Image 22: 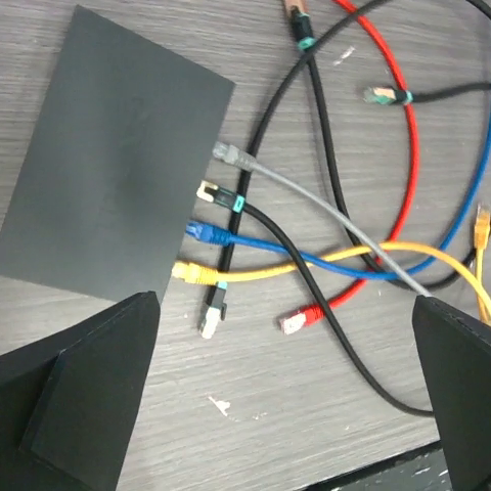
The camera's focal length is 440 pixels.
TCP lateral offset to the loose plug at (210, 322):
0.057 metres to the left.
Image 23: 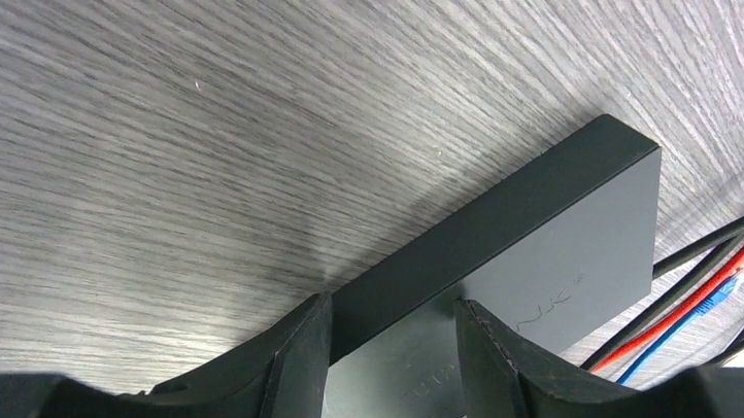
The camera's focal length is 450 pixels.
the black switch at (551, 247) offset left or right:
0.054 metres to the right.
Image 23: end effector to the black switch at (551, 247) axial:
0.014 metres.
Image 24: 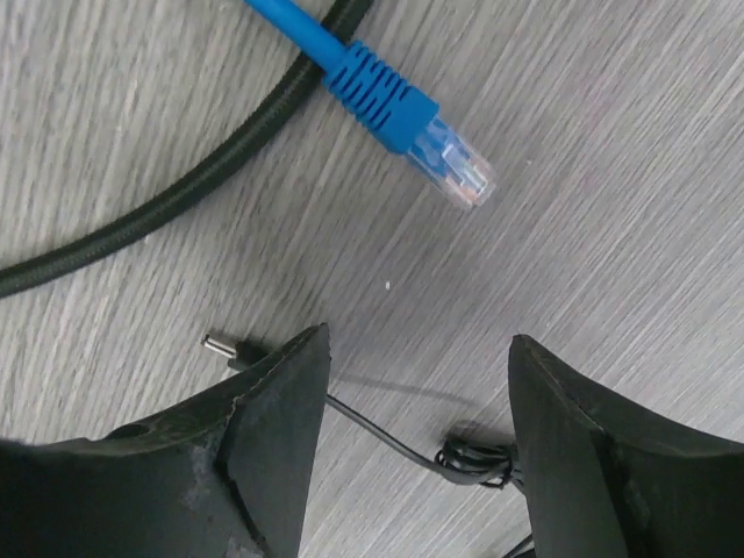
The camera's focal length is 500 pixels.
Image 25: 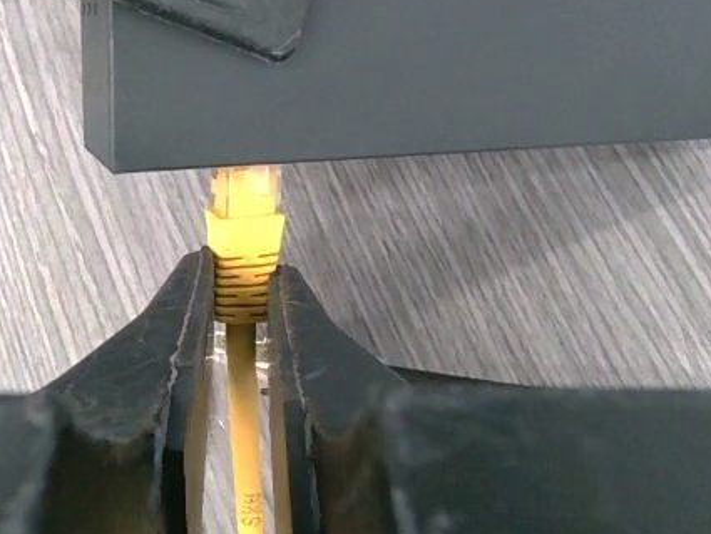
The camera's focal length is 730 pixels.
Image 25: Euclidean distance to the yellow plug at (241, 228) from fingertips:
0.015 metres.
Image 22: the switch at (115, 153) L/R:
Left.
